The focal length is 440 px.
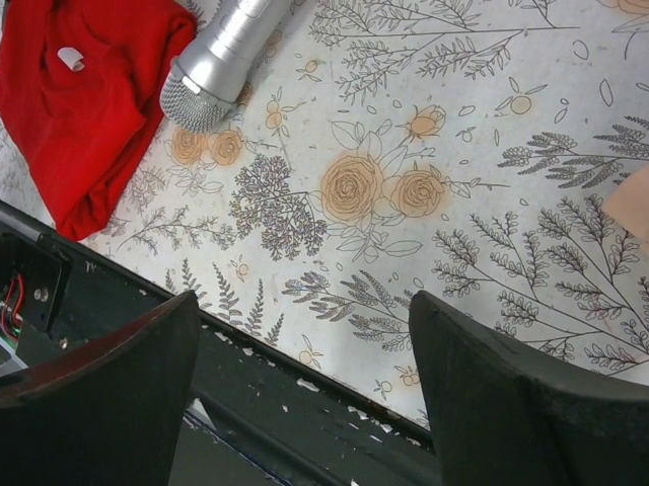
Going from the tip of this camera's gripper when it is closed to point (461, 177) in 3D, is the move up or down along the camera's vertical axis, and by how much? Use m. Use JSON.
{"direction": "up", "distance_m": 0.053}

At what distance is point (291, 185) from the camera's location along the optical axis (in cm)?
28.0

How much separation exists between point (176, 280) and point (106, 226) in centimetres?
10.3

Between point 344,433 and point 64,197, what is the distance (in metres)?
0.288

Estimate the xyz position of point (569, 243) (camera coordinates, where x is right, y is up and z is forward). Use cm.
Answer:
(11.0, 0.0, 20.1)

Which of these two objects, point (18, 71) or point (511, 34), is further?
point (18, 71)

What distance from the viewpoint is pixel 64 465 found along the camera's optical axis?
6.6 cm

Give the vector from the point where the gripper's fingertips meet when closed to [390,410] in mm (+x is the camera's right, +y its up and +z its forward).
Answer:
(42, -69, 83)

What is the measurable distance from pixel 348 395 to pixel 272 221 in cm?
11.7

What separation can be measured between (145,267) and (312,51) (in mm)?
204

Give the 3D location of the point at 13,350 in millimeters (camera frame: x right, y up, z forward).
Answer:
(-315, -109, 426)

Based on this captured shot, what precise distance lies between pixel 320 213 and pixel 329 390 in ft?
0.341

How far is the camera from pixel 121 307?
34.8 centimetres

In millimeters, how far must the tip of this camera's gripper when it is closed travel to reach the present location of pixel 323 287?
111

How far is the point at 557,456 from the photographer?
6.3 cm

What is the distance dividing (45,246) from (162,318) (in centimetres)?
37.6

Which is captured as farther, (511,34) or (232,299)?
(232,299)

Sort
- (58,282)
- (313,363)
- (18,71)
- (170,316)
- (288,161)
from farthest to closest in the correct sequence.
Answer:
(18,71), (58,282), (288,161), (313,363), (170,316)

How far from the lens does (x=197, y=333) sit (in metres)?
0.147

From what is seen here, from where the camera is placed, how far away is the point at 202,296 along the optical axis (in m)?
0.307

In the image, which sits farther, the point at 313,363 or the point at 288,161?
the point at 288,161

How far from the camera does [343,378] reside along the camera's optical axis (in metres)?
0.247

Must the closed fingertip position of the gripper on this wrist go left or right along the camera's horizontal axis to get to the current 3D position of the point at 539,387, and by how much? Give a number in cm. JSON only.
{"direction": "right", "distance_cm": 4.2}

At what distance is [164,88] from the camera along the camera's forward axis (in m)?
0.292

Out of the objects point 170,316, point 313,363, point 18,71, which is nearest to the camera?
point 170,316

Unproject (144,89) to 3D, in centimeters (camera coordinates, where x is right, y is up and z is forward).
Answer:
(-13.9, 11.8, 33.2)

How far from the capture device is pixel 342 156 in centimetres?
26.5
